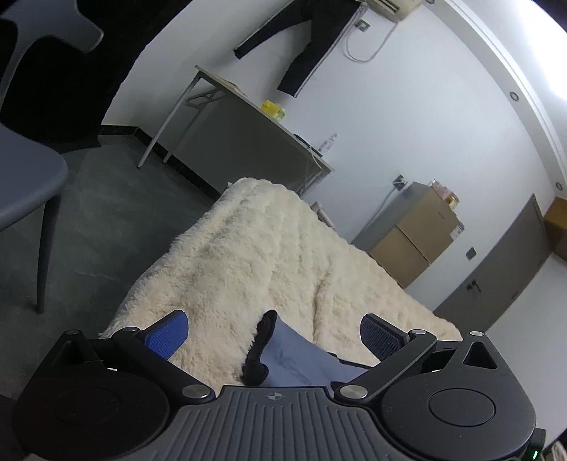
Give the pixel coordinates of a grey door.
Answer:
(503, 262)

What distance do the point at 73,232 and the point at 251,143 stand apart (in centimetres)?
129.4

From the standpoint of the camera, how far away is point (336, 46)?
54.92 inches

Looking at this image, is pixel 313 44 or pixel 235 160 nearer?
pixel 313 44

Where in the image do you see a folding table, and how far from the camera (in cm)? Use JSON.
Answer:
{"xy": [256, 108], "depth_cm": 126.6}

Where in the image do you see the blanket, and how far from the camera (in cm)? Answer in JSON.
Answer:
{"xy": [248, 255], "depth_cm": 42.7}

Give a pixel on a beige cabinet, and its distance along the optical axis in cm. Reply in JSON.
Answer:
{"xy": [418, 234], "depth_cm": 142.7}

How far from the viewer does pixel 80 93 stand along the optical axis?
89.8 cm

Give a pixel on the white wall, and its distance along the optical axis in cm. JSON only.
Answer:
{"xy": [289, 48], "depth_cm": 143.7}

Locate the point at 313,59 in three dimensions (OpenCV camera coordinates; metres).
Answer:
(0.262, -1.247, 1.366)

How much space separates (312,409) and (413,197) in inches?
68.11

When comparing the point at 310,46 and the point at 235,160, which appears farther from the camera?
the point at 235,160

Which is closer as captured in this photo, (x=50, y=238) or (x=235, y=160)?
(x=50, y=238)

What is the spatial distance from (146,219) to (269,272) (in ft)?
3.254

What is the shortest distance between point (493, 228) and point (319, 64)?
188.9 cm

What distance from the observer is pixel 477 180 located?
1580mm

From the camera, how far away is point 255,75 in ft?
5.035

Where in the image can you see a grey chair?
[24,191]

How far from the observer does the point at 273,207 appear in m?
0.735

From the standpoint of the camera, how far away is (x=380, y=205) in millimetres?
1782

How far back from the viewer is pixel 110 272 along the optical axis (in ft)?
2.716

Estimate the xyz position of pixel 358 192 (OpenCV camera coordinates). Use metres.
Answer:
(0.595, -0.432, 1.768)

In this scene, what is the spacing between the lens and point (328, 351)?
39.9cm
